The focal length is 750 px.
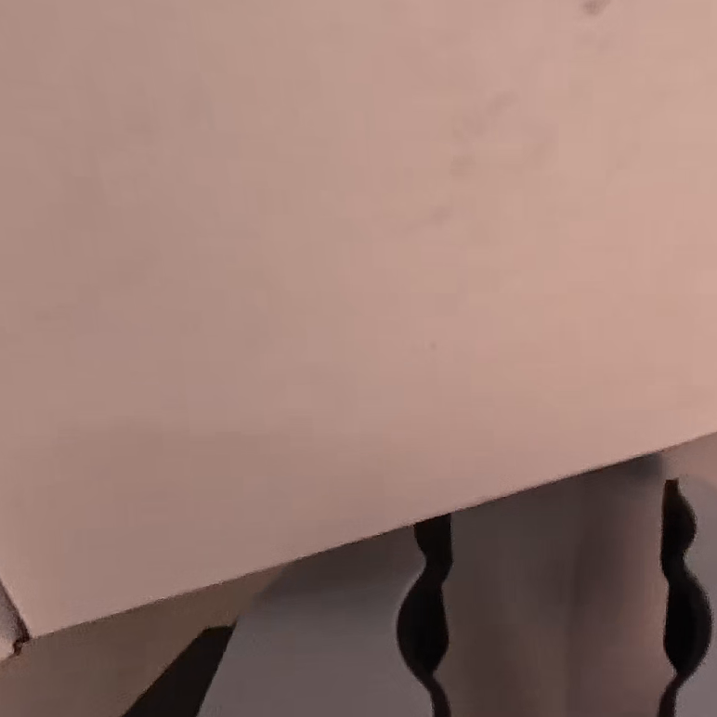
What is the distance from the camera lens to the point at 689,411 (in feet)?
0.253

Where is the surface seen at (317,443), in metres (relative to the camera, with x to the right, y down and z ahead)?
(-0.004, 0.010, 0.086)

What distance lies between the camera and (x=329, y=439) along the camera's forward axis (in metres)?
0.085

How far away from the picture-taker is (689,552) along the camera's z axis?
9.4 cm

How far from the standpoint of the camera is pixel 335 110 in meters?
0.083

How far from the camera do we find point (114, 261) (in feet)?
0.288

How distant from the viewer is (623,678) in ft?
0.476

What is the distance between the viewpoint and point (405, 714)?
0.076 m

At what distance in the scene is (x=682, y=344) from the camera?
7.7 centimetres

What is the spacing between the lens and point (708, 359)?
7.7 centimetres
